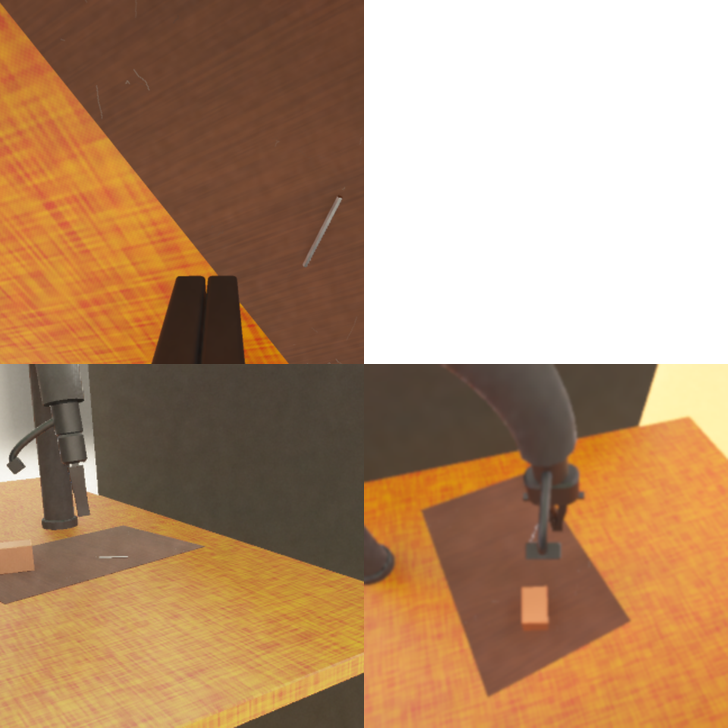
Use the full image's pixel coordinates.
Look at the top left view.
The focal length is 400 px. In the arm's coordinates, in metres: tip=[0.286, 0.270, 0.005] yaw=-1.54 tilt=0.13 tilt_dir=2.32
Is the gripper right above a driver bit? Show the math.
Driver bit: pixel (322, 230)
Where the gripper would land: (238, 151)
Error right in the picture ≈ 0.051 m
Error up in the picture ≈ -0.049 m
Picture right, in the arm's axes = (cos(yaw), sin(yaw)) = (cos(-1.54), sin(-1.54)) = (0.031, -1.000)
Picture up, in the arm's axes = (-sin(yaw), cos(yaw)) = (1.000, 0.031)
Move = error right · picture right + error up · picture up = 0.051 · (0.031, -1.000) + (-0.049) · (1.000, 0.031) = (-0.047, -0.053) m
New position = tip + move = (0.286, 0.270) + (-0.047, -0.053) = (0.239, 0.217) m
Distance to move = √((-0.047)² + (-0.053)²) = 0.071 m
Lined up (within 0.02 m)? 0.071 ≥ 0.02, so no
